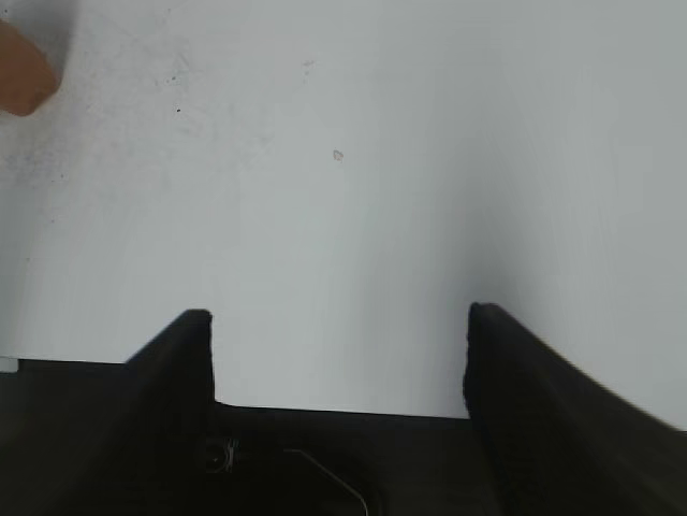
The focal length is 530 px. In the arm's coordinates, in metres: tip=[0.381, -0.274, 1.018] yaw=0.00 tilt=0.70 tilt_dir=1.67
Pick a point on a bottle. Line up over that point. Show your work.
Bottle: at (27, 77)
Spot straight below the gripper: (366, 373)
Offset right in the image ≈ -0.253 m
Offset up in the image ≈ 0.222 m
Image right, in the arm's axes = (cos(yaw), sin(yaw)) = (cos(0.00), sin(0.00)) = (1.000, 0.000)
Image up, in the arm's axes = (-sin(yaw), cos(yaw)) = (0.000, 1.000)
Move = offset right * image right + offset up * image up = -0.253 * (1.000, 0.000) + 0.222 * (0.000, 1.000) = (-0.253, 0.222) m
New position = tip + move = (0.381, -0.274) + (-0.253, 0.222) = (0.128, -0.052) m
Distance to move = sqrt((-0.253)^2 + 0.222^2) = 0.337 m
Lined up before the move (within 0.02 m)? 0.337 >= 0.02, so no
